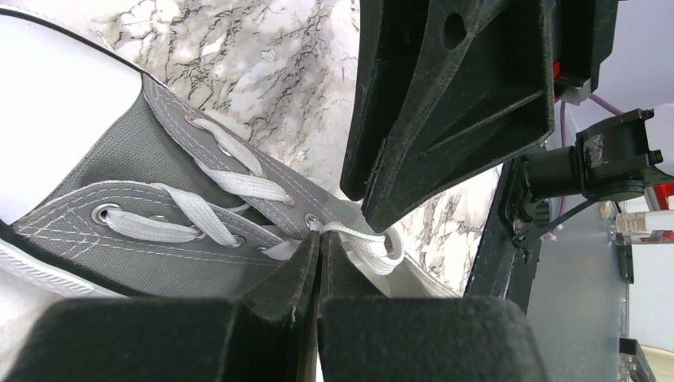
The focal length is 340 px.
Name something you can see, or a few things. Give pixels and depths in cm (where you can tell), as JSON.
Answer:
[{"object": "shoe", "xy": [159, 231], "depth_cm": 12.9}, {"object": "white lace", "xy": [361, 241]}]

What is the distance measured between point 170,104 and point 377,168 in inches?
3.40

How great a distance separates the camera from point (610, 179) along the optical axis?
14.53 inches

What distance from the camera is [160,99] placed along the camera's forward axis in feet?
0.440

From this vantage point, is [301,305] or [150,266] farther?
[150,266]

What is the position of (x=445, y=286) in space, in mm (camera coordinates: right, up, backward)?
(97, -84, -317)

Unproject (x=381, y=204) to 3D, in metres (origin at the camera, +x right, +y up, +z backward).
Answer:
(0.016, -0.004, -0.136)

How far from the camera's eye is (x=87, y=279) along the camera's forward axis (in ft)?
0.406

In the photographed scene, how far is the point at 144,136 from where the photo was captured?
125 mm

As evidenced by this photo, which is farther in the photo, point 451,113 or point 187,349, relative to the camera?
point 451,113

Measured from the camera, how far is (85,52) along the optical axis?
12.2 centimetres

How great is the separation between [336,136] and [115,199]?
0.528 ft

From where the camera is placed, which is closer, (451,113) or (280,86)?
(451,113)

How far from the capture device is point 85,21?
15.9 centimetres

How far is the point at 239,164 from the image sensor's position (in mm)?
142

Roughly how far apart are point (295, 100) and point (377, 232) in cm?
12.7

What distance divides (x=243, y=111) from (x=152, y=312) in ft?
0.619

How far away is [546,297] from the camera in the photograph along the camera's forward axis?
0.464 meters
